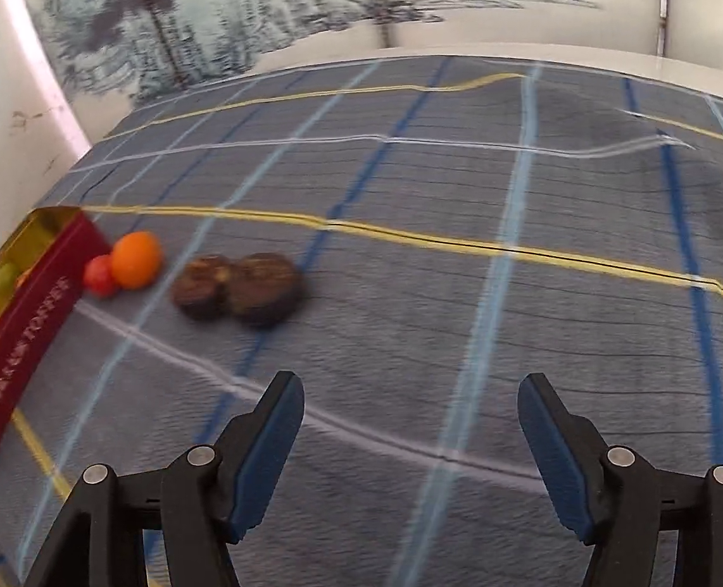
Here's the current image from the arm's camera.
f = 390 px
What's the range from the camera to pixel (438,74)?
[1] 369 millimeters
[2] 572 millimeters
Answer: 1
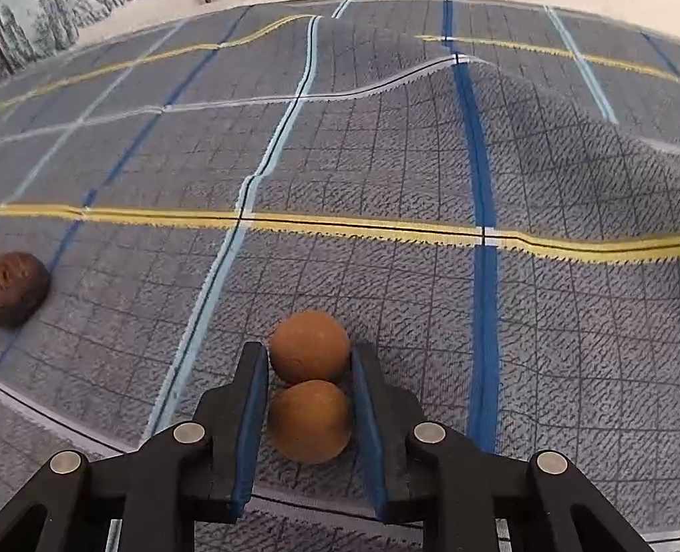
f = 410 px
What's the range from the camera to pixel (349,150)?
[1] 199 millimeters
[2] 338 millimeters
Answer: 1
